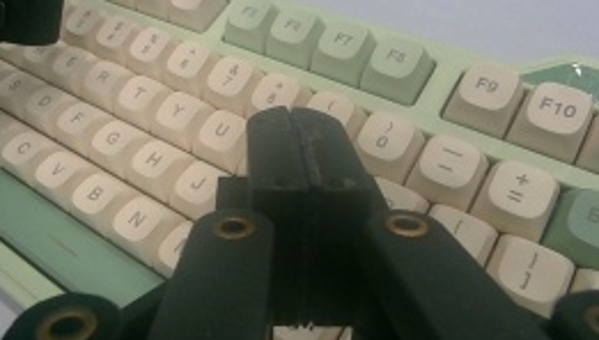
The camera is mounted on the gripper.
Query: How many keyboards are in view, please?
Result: Just one
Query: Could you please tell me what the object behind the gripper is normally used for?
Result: It is normally used for typing text and commands into a computer.
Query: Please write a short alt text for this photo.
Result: Black gripper over a cream and green keyboard
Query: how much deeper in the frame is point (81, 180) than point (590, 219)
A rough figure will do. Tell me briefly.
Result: The distance from the camera to point (81, 180) exceeds that to point (590, 219) by 3 centimetres.
